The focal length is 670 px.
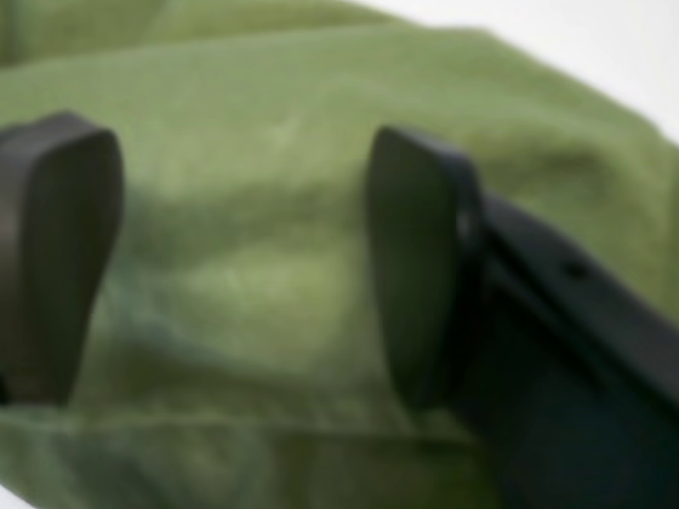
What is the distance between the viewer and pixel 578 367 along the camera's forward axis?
73mm

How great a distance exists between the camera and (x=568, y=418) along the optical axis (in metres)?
0.075

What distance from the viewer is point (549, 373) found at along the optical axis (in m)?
0.078

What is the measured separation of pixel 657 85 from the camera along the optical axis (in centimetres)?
17.0

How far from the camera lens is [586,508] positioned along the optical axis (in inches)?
2.90

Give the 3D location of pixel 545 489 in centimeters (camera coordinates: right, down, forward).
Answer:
(2.2, 2.6, 8.0)

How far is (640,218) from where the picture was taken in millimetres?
126

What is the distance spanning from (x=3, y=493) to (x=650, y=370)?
19.3 cm

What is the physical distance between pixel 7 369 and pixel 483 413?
61mm

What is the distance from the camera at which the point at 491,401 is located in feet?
0.294

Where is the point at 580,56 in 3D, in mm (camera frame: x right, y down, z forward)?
(58, -50, 174)

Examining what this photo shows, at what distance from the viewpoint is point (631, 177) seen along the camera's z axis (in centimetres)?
12.6

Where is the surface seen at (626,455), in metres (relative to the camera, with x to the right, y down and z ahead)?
(0.026, 0.018, 0.068)

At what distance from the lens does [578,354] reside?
0.072 m
